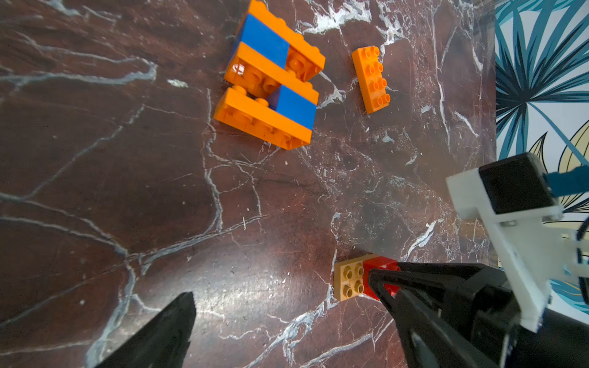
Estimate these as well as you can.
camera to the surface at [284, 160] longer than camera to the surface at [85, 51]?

Yes

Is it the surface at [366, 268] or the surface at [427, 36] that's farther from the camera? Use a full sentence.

Given the surface at [366, 268] and the surface at [427, 36], the farther one from the lens is the surface at [427, 36].

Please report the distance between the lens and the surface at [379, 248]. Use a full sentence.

From the lens, the surface at [379, 248] is about 24.6 centimetres away.

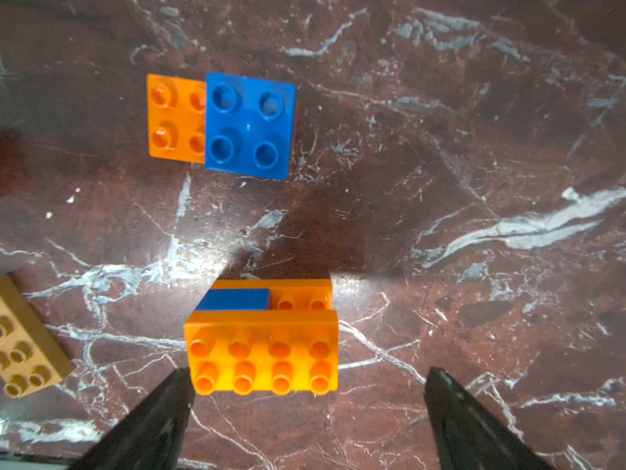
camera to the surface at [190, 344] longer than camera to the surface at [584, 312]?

No

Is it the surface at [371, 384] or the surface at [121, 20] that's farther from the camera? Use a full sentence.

Given the surface at [371, 384] and the surface at [121, 20], the farther one from the lens is the surface at [371, 384].

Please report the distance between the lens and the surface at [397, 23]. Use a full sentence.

From the lens, the surface at [397, 23] is about 11.3 centimetres away.

